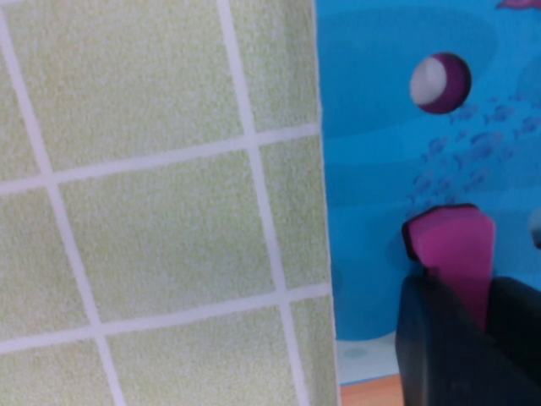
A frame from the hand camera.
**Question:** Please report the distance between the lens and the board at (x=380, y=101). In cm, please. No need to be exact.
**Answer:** roughly 11 cm

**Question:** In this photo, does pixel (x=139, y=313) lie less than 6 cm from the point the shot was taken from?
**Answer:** no

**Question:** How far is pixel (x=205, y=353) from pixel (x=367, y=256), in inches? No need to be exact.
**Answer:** roughly 2 in

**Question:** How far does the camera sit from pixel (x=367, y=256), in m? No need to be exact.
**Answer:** roughly 0.12 m

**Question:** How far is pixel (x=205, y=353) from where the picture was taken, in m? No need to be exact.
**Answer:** roughly 0.13 m

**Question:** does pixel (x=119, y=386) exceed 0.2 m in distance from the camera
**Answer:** no

